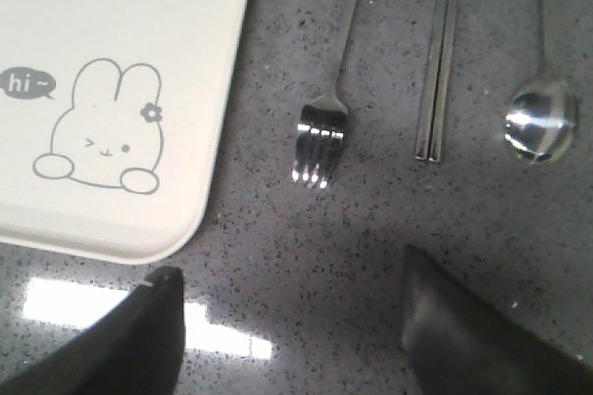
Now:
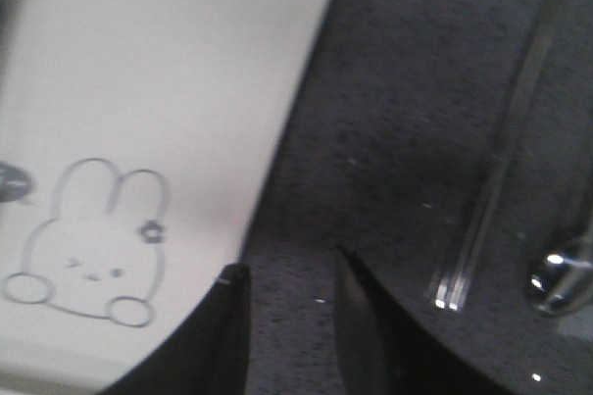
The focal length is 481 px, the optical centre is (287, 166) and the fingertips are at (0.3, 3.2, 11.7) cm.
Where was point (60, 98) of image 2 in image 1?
[72, 16]
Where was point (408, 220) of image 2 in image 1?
[374, 86]
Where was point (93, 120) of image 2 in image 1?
[98, 29]
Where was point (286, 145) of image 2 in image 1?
[256, 35]
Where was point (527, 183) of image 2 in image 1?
[479, 44]
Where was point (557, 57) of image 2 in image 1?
out of view
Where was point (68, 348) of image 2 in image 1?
[89, 215]
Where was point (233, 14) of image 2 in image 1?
out of view
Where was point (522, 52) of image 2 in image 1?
out of view
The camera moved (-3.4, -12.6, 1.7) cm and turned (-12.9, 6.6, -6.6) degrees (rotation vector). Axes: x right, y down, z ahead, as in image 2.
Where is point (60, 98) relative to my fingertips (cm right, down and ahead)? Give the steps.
Match in image 1: (72, 16)
Lens distortion: small
Without the rotation = (72, 16) rotated by (12.9, -6.6, 6.6) degrees = (1, -162)
Shift in y = -162 - 98 = -260 px
Pixels from centre = -162 - 166 = -328 px
Depth = (focal length * move down - pixels from centre * move ahead) / shift = (481 * (-12.6) - (-328) * 1.7) / (-260) = (-6060.6 - (-557.6)) / (-260) = -5503 / (-260) = 21.2 cm
Right of the camera = (x - centre x) * depth / focal length = (60 - 287) * 21.2 / 481 = -10.0 cm
Down from the camera = (y - centre y) * depth / focal length = (98 - 166) * 21.2 / 481 = -3.0 cm
From the fingertips = (right, down, depth) - fingertips = (-10.0, -3.0, 21.2) - (0.3, 3.2, 11.7) = (-10.3, -6.2, 9.5) cm
Would the fingertips close on that exact spot? no
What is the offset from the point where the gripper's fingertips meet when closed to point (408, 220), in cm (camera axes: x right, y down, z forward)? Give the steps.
Match in image 1: (374, 86)
Lens distortion: small
Without the rotation = (374, 86) rotated by (12.9, -6.6, 6.6) degrees = (337, -21)
Shift in y = -21 - 220 = -241 px
Pixels from centre = -21 - 166 = -187 px
Depth = (focal length * move down - pixels from centre * move ahead) / shift = (481 * (-12.6) - (-187) * 1.7) / (-241) = (-6060.6 - (-317.9)) / (-241) = -5742.7 / (-241) = 23.8 cm
Right of the camera = (x - centre x) * depth / focal length = (408 - 287) * 23.8 / 481 = 6.0 cm
Down from the camera = (y - centre y) * depth / focal length = (220 - 166) * 23.8 / 481 = 2.7 cm
From the fingertips = (right, down, depth) - fingertips = (6.0, 2.7, 23.8) - (0.3, 3.2, 11.7) = (5.7, -0.5, 12.1) cm
Would the fingertips close on that exact spot? no
